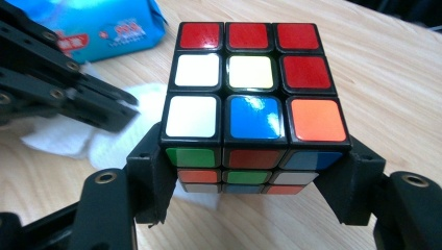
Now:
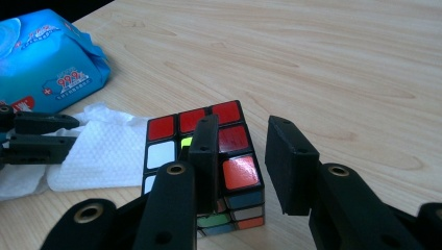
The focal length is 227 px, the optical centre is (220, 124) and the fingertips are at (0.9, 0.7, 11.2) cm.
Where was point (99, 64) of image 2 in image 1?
[157, 23]
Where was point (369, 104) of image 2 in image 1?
[423, 138]
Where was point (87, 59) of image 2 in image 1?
[148, 15]
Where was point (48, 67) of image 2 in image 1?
[115, 12]
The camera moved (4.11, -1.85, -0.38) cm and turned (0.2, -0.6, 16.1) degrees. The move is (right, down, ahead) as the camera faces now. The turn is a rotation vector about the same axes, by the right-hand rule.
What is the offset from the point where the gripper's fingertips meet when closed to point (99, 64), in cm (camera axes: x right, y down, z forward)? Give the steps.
Same point in image 1: (157, 23)
Lens distortion: small
With the camera's turn undone = (157, 23) rotated by (-0.2, 0.6, -16.1) degrees = (134, 45)
Parallax in x = 134 - 99 = 35 px
Pixels from centre = 134 - 220 = -86 px
Depth = (focal length × move right - pixels from centre × move ahead) / parallax = (227 × 4.11 - (-86) × (-0.38)) / 35 = (932.97 - 32.68) / 35 = 900.29 / 35 = 25.7 cm
Right of the camera = (x - centre x) × depth / focal length = (99 - 220) × 25.7 / 227 = -13.7 cm
Down from the camera = (y - centre y) × depth / focal length = (64 - 124) × 25.7 / 227 = -6.8 cm
Offset = (right, down, depth) - fingertips = (-13.7, -6.8, 25.7) - (0.9, 0.7, 11.2) = (-14.6, -7.5, 14.5) cm
Between the fingers? no
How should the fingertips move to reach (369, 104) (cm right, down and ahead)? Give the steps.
Same point in image 1: (423, 138)
Lens distortion: small
With the camera's turn undone = (423, 138) rotated by (-0.2, 0.6, -16.1) degrees = (423, 81)
Parallax in x = 423 - 369 = 54 px
Pixels from centre = 423 - 220 = 203 px
Depth = (focal length × move right - pixels from centre × move ahead) / parallax = (227 × 4.11 - 203 × (-0.38)) / 54 = (932.97 - (-77.14)) / 54 = 1010.11 / 54 = 18.7 cm
Right of the camera = (x - centre x) × depth / focal length = (369 - 220) × 18.7 / 227 = 12.3 cm
Down from the camera = (y - centre y) × depth / focal length = (104 - 124) × 18.7 / 227 = -1.6 cm
Offset = (right, down, depth) - fingertips = (12.3, -1.6, 18.7) - (0.9, 0.7, 11.2) = (11.4, -2.3, 7.5) cm
Between the fingers? no
